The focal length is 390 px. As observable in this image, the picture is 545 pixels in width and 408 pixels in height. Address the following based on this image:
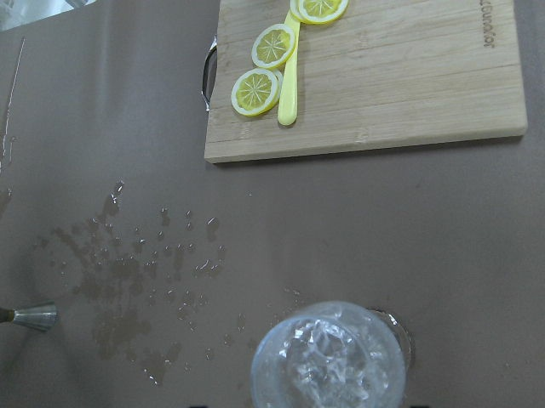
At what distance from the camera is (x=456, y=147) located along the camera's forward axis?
375 millimetres

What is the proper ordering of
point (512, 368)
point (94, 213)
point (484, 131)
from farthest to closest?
point (94, 213), point (484, 131), point (512, 368)

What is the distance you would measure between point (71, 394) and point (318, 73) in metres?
0.479

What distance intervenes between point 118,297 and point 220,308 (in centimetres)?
14.5

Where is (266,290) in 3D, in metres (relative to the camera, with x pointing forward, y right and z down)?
(0.413, -0.007, 0.092)

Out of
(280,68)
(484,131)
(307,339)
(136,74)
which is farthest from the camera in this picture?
(136,74)

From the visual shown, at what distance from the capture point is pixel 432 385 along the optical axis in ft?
1.099

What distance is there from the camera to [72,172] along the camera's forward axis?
571mm

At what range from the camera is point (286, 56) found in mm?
443

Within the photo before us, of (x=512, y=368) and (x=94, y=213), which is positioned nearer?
(x=512, y=368)

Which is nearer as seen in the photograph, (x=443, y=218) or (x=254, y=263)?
(x=443, y=218)

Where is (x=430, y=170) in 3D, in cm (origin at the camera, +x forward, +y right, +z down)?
(38.0, 15.1, -3.1)

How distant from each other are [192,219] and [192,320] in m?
0.115

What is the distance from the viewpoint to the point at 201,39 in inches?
21.19

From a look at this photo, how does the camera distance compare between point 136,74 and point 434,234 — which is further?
point 136,74

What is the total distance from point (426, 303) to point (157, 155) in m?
0.366

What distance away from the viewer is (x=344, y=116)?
41.1 centimetres

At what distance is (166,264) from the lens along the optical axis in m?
0.470

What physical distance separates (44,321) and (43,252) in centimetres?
9.7

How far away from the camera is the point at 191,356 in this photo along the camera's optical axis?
428 millimetres

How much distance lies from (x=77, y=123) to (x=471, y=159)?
0.537 metres

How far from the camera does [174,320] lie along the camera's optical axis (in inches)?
17.57

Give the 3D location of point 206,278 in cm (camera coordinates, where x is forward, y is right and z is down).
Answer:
(44.4, -7.6, 8.6)
